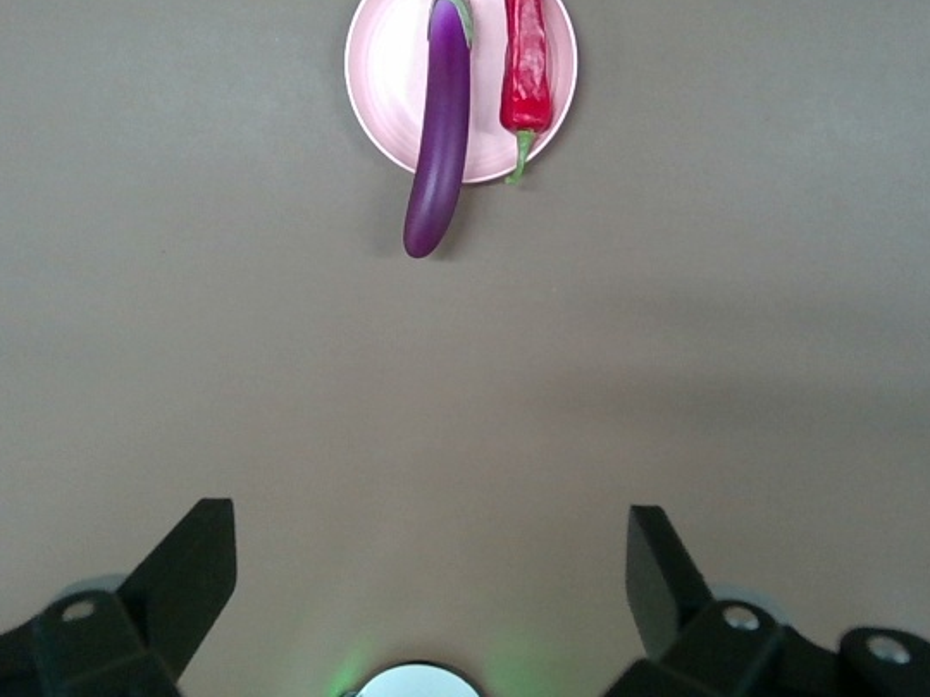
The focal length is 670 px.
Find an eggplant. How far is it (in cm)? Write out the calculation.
Position in the image: (443, 145)
Endpoints: (427, 107), (469, 112)
Apparent size = √((469 - 427)² + (112 - 107)²) = 42 px
Physical size ≈ 3.5 cm
Depth = focal length × physical size / apparent size = 670 × 3.5 / 42 = 55.8 cm
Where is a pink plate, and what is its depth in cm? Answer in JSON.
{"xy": [386, 42], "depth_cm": 58.1}
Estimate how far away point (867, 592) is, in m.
0.66
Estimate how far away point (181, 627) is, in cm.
12.5
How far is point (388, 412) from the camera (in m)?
0.64
